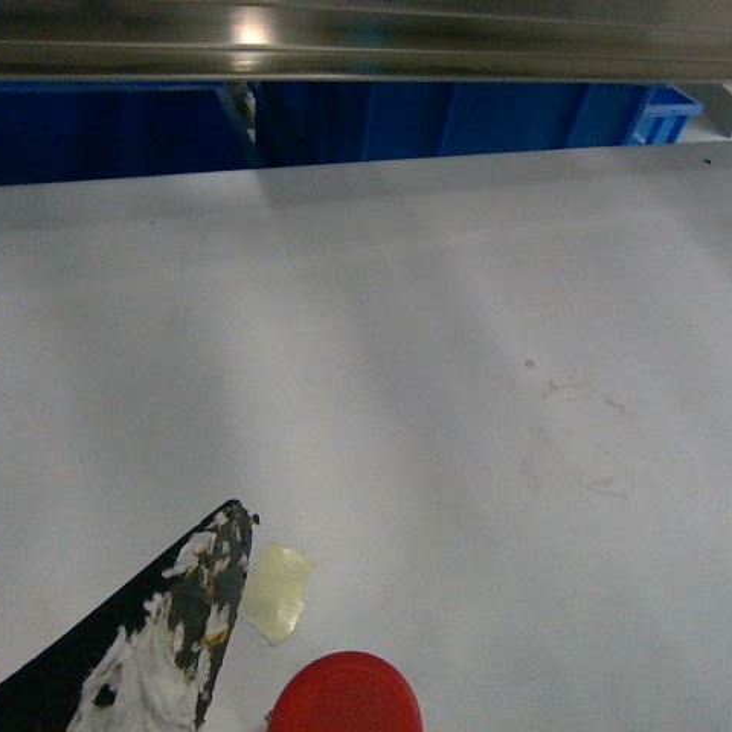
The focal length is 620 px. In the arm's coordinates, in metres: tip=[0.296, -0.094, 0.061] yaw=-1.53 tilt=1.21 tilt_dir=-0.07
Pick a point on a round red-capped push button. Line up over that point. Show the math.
Round red-capped push button: pixel (348, 693)
Going straight down, the gripper lands at: (370, 704)
Gap right in the image ≈ -0.015 m
Gap up in the image ≈ -0.010 m
Image right, in the arm's axes = (cos(yaw), sin(yaw)) = (cos(-1.53), sin(-1.53)) = (0.041, -0.999)
Image up, in the arm's axes = (-sin(yaw), cos(yaw)) = (0.999, 0.041)
Move = gap right × image right + gap up × image up = -0.015 × (0.041, -0.999) + (-0.010) × (0.999, 0.041) = (-0.011, 0.015) m
Goal = tip + move = (0.296, -0.094) + (-0.011, 0.015) = (0.285, -0.079) m
Length of the move = √((-0.011)² + 0.015²) = 0.019 m
Lined up before moving (within 0.02 m)? 0.019 < 0.02, so yes
